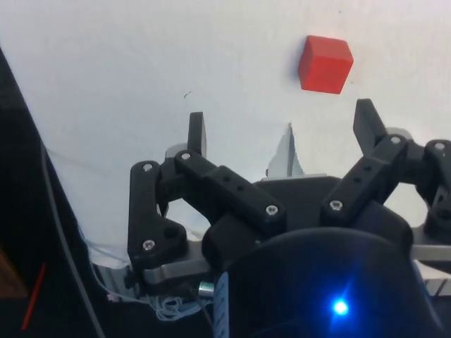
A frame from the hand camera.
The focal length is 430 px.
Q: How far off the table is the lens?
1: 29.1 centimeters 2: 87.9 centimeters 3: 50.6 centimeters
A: 3: 50.6 centimeters
